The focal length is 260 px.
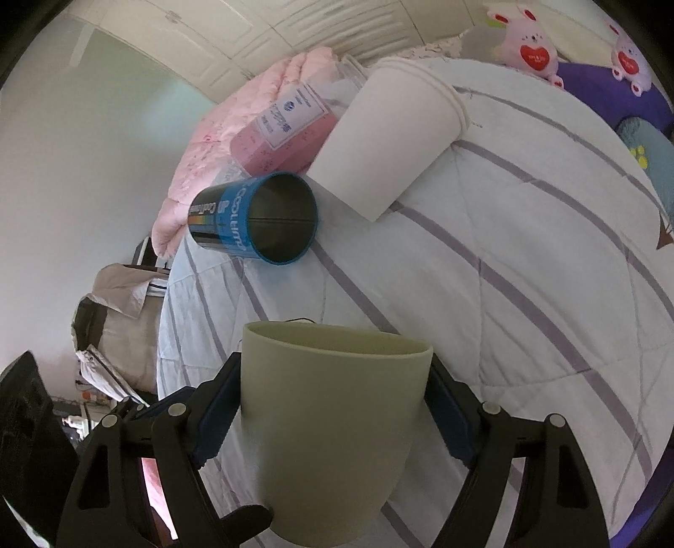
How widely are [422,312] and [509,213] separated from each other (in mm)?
76

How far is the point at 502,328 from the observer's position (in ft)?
0.343

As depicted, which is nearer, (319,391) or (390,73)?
(319,391)

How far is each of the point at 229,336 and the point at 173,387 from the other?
0.121 meters

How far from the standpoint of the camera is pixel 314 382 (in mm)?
70

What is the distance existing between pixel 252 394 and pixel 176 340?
24.5 centimetres

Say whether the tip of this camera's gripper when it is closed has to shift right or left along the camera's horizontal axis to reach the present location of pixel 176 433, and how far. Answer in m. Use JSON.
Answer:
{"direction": "left", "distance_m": 0.047}

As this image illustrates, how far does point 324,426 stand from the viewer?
0.070 m

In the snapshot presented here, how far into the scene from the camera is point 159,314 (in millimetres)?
786

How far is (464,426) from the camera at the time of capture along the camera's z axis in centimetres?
6.6

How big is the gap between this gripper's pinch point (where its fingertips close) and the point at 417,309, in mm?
51

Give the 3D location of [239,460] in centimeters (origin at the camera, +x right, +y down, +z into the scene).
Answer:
(-7.5, 13.7, 16.6)

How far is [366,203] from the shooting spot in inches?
5.34

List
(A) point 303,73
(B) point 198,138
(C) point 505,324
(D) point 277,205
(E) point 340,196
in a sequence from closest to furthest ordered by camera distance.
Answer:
(C) point 505,324
(E) point 340,196
(D) point 277,205
(A) point 303,73
(B) point 198,138

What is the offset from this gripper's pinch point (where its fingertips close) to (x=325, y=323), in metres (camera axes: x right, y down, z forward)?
(-0.005, -0.015, 0.033)

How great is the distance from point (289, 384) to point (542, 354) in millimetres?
112

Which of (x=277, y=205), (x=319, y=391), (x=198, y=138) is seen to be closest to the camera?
(x=319, y=391)

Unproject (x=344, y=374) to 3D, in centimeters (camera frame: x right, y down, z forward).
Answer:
(0.3, 2.3, 7.0)

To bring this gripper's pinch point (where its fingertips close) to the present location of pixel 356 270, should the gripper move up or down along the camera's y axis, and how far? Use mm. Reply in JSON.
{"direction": "up", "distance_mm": 48}

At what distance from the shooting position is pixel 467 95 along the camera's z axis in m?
0.144

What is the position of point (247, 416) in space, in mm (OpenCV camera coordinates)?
(-31, 47, 84)

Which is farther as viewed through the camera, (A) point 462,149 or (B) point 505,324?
(A) point 462,149

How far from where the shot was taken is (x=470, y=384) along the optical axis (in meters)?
0.106

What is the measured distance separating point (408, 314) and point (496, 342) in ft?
0.162

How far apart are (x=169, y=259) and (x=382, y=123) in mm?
1356

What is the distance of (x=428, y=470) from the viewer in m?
0.101

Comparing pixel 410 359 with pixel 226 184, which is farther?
pixel 226 184
